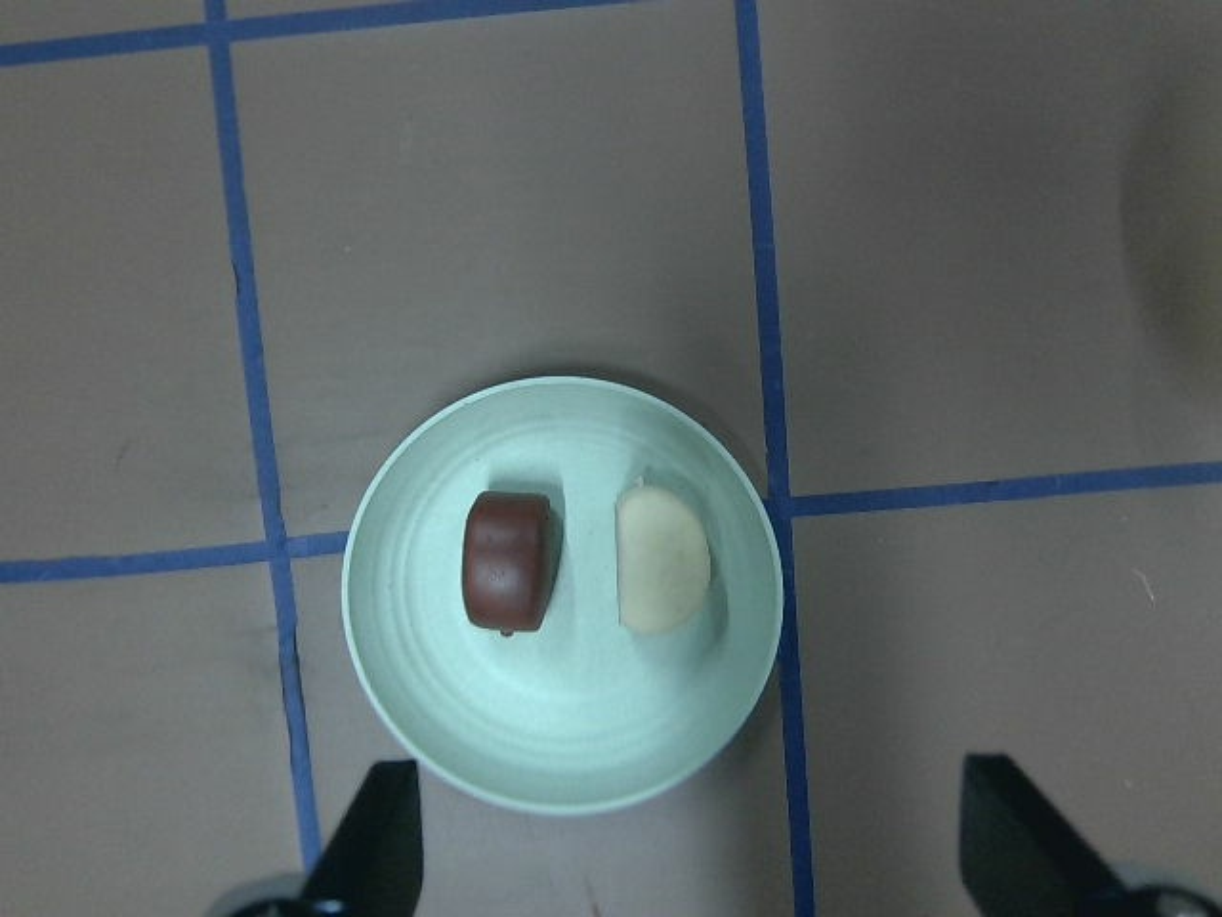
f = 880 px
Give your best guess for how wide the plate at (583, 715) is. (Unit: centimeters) 20.1 centimeters.
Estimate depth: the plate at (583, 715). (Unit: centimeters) 43.1 centimeters.
